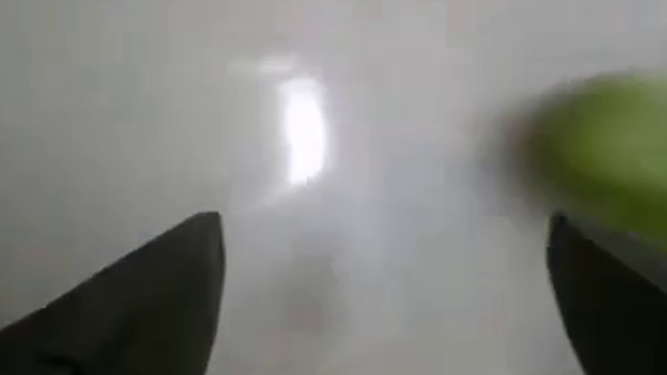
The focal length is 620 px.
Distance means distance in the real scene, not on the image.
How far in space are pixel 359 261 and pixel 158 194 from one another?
6.5cm

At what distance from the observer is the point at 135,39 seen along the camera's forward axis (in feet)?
0.606

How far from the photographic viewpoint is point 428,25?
21.0 cm

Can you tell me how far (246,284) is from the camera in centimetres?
18.9

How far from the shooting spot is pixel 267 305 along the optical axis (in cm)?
19.1

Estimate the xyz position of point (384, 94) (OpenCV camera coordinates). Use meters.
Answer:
(0.017, -0.031, 0.204)

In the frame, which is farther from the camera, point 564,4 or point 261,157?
point 564,4

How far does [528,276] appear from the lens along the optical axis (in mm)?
214

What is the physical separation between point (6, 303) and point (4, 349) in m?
0.125

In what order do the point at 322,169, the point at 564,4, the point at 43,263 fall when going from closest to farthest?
the point at 43,263
the point at 322,169
the point at 564,4

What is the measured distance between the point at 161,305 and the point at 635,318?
60 millimetres

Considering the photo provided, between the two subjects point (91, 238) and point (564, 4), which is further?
point (564, 4)

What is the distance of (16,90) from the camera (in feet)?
0.576

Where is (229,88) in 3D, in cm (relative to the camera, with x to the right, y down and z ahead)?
(-3.3, -3.1, 19.1)

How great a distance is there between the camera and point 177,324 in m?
0.083

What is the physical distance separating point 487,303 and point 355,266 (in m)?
0.047

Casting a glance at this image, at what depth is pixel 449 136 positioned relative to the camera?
21.0 cm

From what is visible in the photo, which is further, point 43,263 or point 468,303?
point 468,303

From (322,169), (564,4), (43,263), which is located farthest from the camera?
(564,4)

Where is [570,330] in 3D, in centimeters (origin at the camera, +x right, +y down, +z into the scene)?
(3.8, 2.2, 10.1)

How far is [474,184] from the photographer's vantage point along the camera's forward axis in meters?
0.211

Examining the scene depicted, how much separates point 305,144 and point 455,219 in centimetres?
5.6

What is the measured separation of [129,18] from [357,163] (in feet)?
0.276
